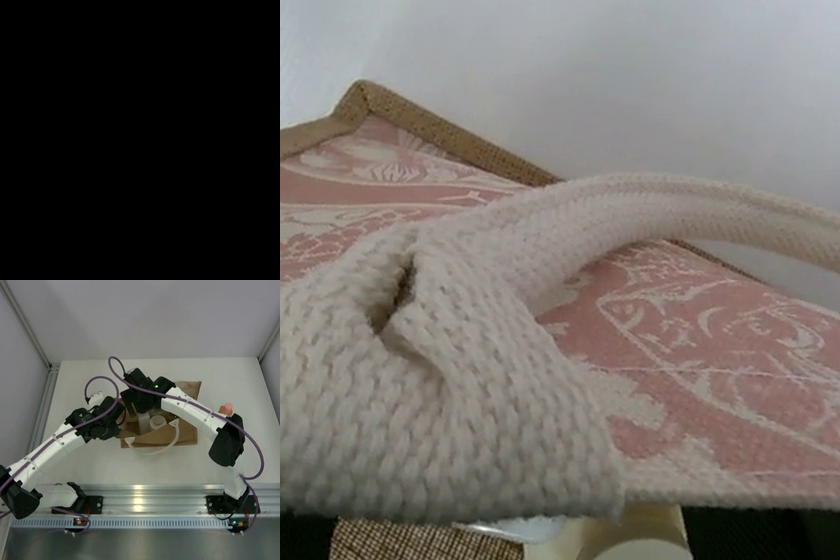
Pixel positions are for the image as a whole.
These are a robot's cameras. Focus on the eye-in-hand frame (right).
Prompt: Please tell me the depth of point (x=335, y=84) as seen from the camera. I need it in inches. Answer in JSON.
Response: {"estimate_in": 11.2}

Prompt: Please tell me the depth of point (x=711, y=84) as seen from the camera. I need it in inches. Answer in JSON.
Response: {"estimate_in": 11.8}

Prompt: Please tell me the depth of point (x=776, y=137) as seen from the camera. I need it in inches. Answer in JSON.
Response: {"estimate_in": 12.1}

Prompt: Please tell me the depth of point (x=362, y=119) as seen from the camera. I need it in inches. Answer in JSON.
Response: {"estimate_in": 10.9}

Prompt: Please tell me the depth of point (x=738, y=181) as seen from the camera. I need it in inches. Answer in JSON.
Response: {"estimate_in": 12.3}

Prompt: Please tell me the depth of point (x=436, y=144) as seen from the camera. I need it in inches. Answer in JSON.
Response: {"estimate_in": 11.2}

